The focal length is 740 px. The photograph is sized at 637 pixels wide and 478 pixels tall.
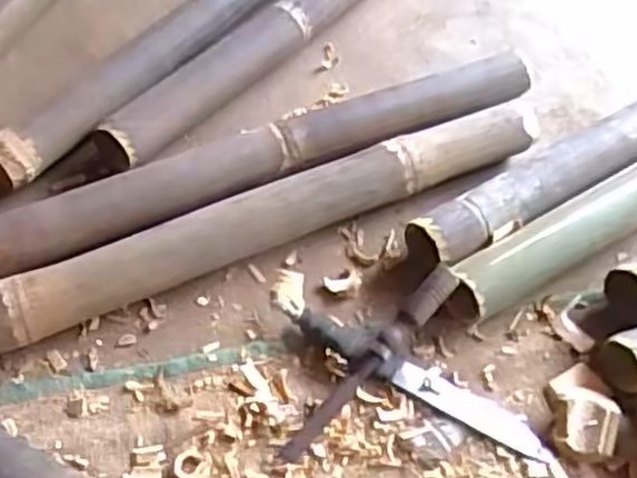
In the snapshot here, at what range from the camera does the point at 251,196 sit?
2.397 ft

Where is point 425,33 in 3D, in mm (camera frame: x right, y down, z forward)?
(127, -254, 937)

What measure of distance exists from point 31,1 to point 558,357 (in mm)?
692

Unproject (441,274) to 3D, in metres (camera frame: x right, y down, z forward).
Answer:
(0.111, 0.032, 0.715)

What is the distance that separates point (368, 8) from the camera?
3.095 ft

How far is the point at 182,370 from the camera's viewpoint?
688 millimetres

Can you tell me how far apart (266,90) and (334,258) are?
0.227 meters

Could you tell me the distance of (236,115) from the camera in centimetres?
83.7

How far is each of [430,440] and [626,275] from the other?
0.824ft

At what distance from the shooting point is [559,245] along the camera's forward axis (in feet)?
2.520

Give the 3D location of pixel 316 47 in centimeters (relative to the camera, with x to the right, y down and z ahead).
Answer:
(-0.6, -23.2, 89.9)

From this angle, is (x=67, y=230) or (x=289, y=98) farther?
(x=289, y=98)

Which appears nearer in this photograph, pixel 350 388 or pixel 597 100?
pixel 350 388

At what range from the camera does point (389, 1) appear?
960 millimetres

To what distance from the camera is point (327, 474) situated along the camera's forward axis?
662mm

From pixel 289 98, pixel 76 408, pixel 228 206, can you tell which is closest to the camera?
pixel 76 408

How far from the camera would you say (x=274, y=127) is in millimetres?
781

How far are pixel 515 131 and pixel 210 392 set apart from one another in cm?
42.4

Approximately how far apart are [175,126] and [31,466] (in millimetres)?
389

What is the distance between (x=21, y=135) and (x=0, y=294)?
0.178m

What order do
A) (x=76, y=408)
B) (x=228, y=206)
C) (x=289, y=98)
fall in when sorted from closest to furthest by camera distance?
(x=76, y=408)
(x=228, y=206)
(x=289, y=98)

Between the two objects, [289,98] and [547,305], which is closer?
[547,305]

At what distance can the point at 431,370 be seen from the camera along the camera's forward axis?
72.6 cm
